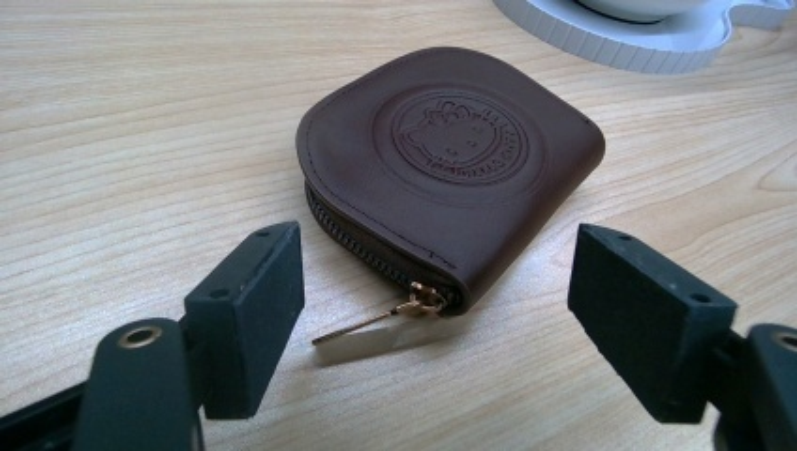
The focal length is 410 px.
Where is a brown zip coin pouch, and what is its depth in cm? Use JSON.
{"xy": [450, 153], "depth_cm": 13.9}
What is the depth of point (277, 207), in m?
0.147
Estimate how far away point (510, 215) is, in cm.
12.8
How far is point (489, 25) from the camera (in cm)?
25.7
